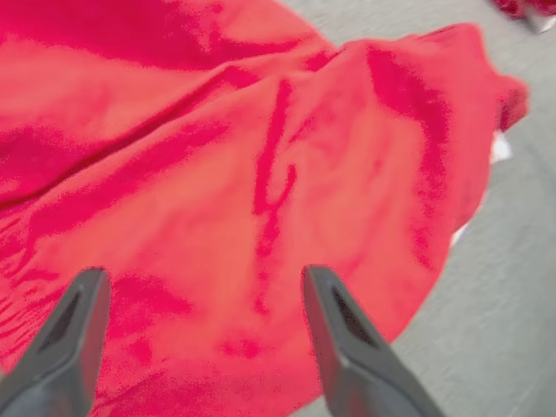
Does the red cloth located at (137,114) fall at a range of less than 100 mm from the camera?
nope
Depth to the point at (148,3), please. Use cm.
approx. 22.1 cm
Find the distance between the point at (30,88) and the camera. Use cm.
approx. 18.9 cm
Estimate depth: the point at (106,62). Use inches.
approx. 8.5 in
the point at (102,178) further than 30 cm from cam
nope
